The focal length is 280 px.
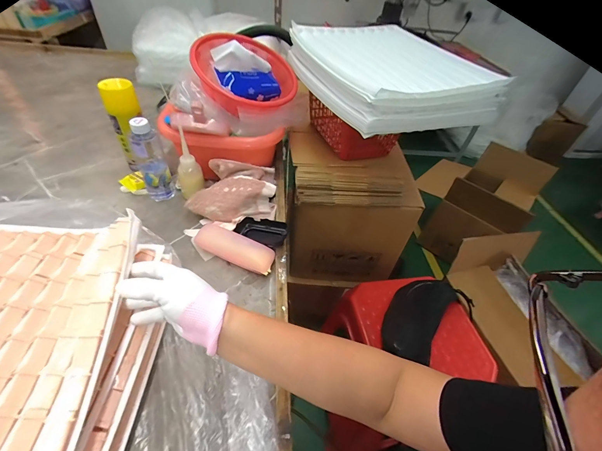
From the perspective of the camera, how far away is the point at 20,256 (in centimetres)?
37.2

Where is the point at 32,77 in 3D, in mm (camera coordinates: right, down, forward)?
(-974, -539, 1020)

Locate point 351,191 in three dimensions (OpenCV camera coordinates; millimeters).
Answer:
(116, -79, 647)

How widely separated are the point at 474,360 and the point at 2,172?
1148 mm

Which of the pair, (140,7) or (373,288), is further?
(140,7)

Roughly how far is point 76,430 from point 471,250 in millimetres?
1033

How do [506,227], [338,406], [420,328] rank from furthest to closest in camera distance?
[506,227] > [420,328] > [338,406]

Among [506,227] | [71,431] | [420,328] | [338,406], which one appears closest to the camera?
[71,431]

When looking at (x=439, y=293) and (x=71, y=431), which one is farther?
(x=439, y=293)

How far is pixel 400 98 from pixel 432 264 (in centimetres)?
103.3

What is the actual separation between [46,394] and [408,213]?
67.8 centimetres

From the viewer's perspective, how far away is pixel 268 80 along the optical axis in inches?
25.14

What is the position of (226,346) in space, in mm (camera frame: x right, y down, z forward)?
(-78, 126, 293)

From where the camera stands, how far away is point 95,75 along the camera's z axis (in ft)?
3.511

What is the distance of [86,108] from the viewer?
2.886 feet

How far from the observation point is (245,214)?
1.885 feet

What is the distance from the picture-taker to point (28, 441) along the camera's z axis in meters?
0.242

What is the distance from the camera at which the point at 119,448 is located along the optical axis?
1.028 ft

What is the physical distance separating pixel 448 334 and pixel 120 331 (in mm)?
680

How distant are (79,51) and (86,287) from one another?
4.604 ft

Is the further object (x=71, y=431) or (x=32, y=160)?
(x=32, y=160)

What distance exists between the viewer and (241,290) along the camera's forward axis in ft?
1.631

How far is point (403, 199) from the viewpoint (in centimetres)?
65.8
